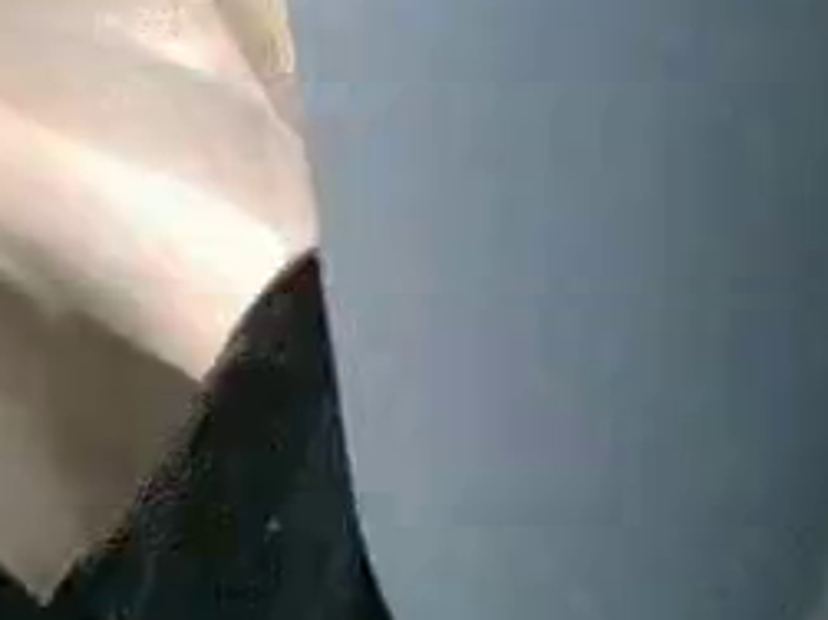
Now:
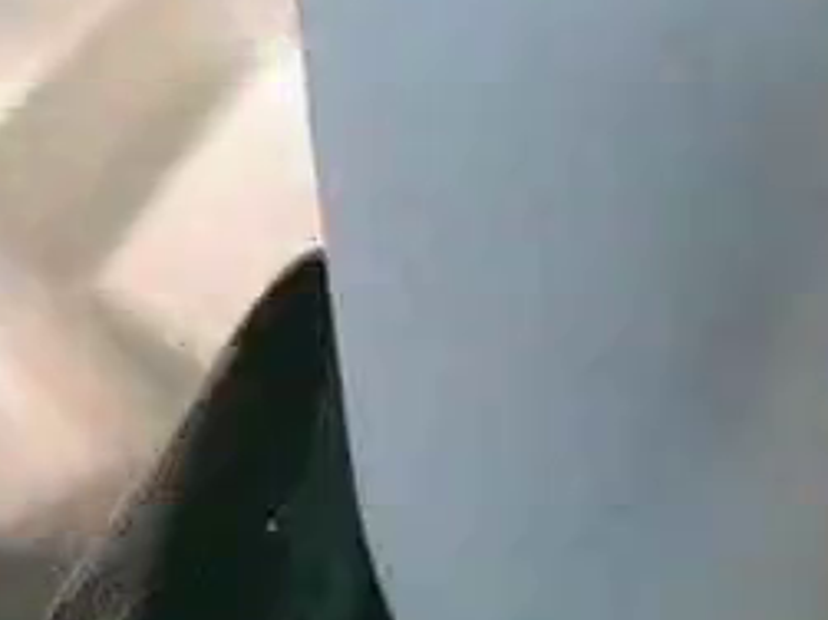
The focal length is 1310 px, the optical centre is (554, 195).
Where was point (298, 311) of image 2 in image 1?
on the gripper
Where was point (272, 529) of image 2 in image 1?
on the gripper
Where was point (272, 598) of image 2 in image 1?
on the gripper
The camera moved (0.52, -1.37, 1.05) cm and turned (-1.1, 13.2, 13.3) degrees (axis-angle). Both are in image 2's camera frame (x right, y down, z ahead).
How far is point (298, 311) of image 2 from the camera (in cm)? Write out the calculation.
Same point in image 1: it moves with the camera, so can't triangulate
Depth ≈ 8.0 cm
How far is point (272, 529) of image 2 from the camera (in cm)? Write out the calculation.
Same point in image 1: it moves with the camera, so can't triangulate
Depth ≈ 6.6 cm
